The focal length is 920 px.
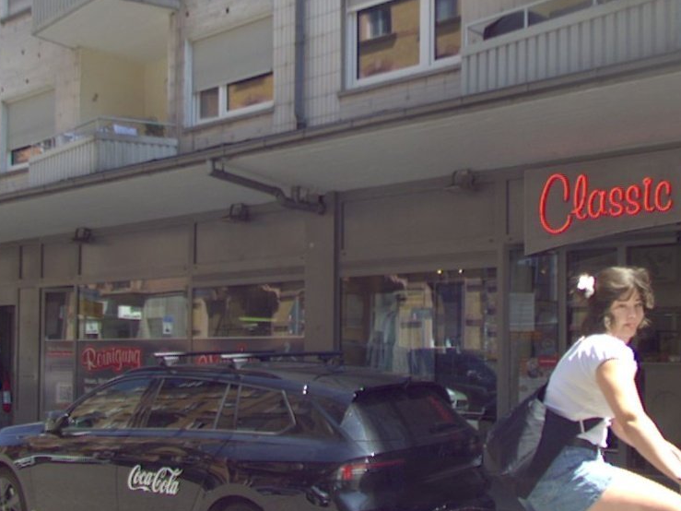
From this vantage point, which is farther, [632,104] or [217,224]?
[217,224]

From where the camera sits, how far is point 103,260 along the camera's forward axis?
1503 centimetres

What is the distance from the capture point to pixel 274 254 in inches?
493

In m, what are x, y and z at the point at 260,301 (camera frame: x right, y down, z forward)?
(-1.78, 0.99, 20.14)

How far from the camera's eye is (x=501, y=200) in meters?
10.4

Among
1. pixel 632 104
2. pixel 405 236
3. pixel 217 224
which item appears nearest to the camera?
pixel 632 104

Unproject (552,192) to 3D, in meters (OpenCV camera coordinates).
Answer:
(2.24, -0.64, 9.96)

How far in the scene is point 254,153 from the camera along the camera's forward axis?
1029cm

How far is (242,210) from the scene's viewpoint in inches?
509

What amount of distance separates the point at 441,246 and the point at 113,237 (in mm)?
6318

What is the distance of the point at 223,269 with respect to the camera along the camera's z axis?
43.1 ft

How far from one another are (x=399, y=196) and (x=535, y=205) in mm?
1836

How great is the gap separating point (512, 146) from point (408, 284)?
338 centimetres

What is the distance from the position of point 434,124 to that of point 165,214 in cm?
595

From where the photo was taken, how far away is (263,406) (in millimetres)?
5861

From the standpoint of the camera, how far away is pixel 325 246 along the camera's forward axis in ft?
38.8

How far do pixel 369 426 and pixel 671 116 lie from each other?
4928 mm

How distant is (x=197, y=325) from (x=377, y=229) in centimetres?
345

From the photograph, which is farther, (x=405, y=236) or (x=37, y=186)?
(x=37, y=186)

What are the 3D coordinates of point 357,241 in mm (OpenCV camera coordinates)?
(191, -168, 11656)

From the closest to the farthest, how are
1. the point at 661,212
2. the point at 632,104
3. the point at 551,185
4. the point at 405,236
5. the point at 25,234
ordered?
the point at 632,104
the point at 661,212
the point at 551,185
the point at 405,236
the point at 25,234

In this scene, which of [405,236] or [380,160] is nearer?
[380,160]

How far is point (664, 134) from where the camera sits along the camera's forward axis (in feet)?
29.8
